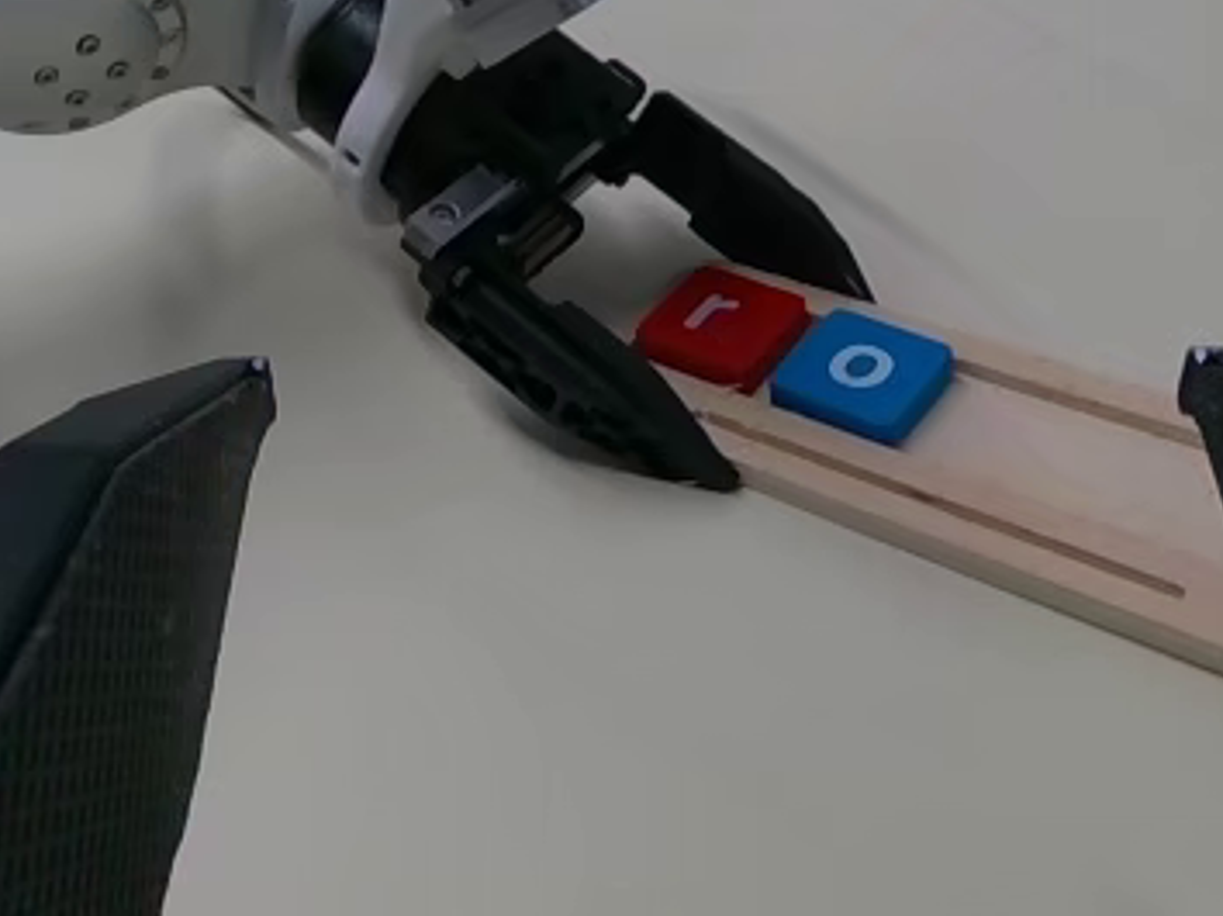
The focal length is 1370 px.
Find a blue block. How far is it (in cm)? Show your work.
Pixel: (868, 378)
Edge pixels: (792, 351), (936, 401)
Size in pixels = √((936 - 792)² + (401 - 351)²) = 152 px
Physical size ≈ 3.3 cm
Distance = focal length × physical size / size in pixels = 1370 × 3.3 / 152 = 29.7 cm
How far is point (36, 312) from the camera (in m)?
0.36
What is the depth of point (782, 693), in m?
0.24
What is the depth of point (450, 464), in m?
0.30
